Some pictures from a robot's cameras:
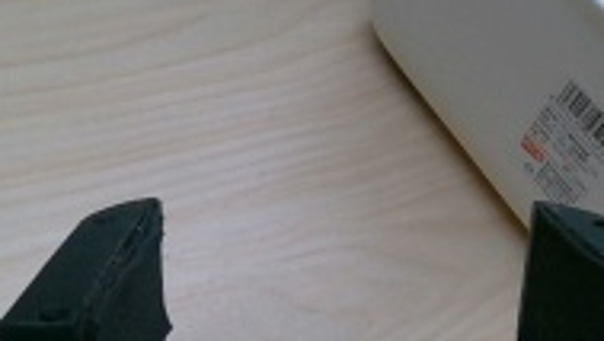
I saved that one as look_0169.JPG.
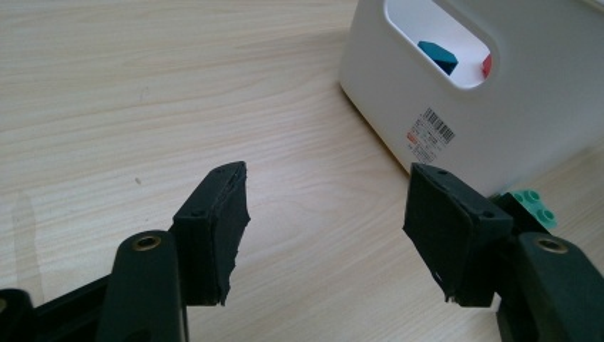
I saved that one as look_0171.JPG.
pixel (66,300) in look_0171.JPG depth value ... 6 centimeters.
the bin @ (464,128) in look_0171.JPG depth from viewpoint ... 18 centimeters.
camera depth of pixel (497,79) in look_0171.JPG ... 15 centimeters.
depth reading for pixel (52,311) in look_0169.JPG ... 7 centimeters.
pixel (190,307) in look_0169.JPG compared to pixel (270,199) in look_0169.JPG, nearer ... Pixel (190,307) in look_0169.JPG.
